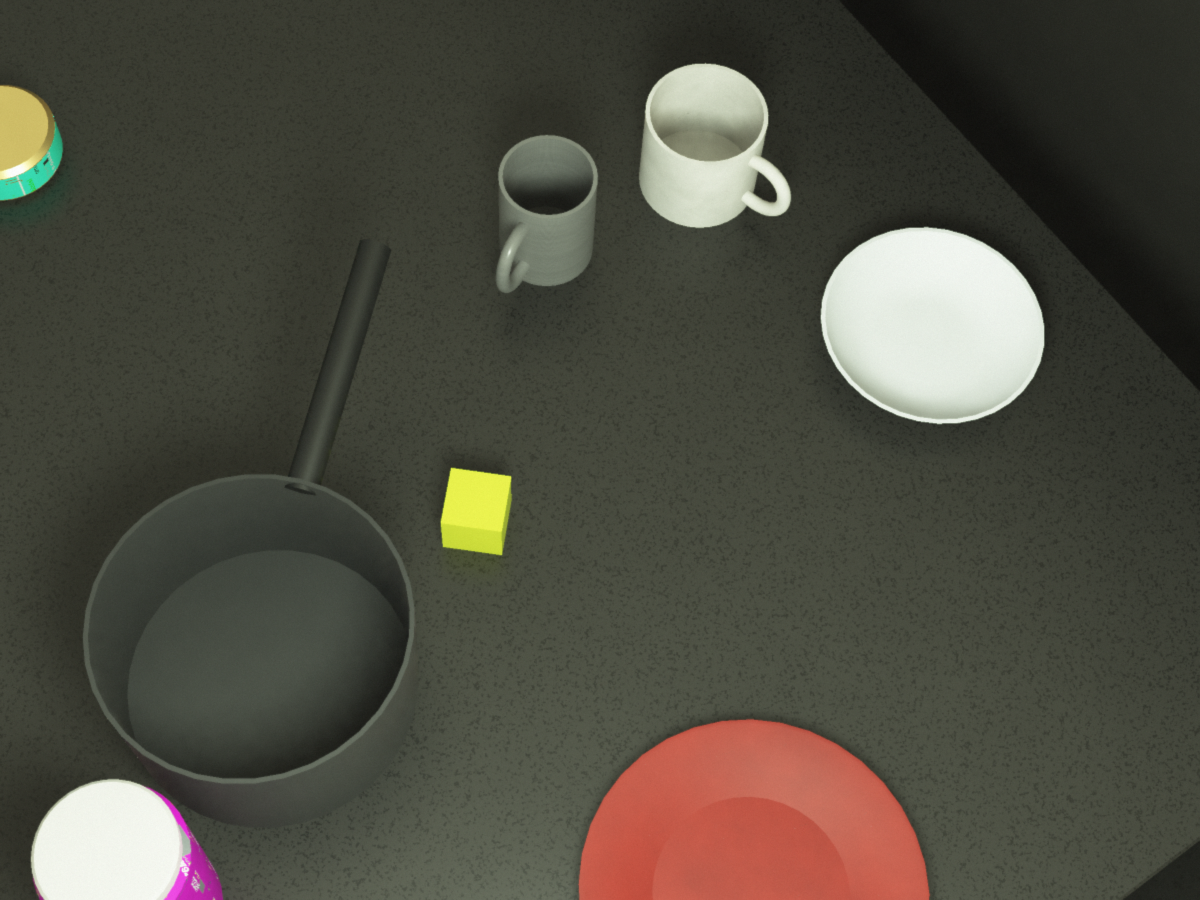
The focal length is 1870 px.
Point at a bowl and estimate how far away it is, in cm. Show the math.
Position in the image: (932, 325)
Endpoints: (822, 325), (1043, 325)
Span in pixels = 1043 − 822 = 221 px
True span ≈ 16.0 cm
Depth = focal length × true span / span in pixels = 1870 × 16.0 / 221 = 135.4 cm
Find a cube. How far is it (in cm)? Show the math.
Position in the image: (476, 511)
Endpoints: (470, 550), (481, 472)
Span in pixels = √((481 − 470)² + (550 − 472)²) = 79 px
True span ≈ 5.5 cm
Depth = focal length × true span / span in pixels = 1870 × 5.5 / 79 = 130.2 cm
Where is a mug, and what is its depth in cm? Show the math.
Position in the image: (545, 190)
Endpoints: (545, 285), (548, 135)
Span in pixels = √((548 − 545)² + (285 − 135)²) = 150 px
True span ≈ 11.0 cm
Depth = focal length × true span / span in pixels = 1870 × 11.0 / 150 = 137.1 cm
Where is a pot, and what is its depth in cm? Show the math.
Position in the image: (263, 625)
Endpoints: (114, 547), (381, 529)
Span in pixels = √((381 − 114)² + (547 − 529)²) = 268 px
True span ≈ 16.4 cm
Depth = focal length × true span / span in pixels = 1870 × 16.4 / 268 = 114.4 cm
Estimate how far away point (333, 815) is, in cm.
120.4
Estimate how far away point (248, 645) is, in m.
1.247
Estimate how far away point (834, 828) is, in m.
1.207
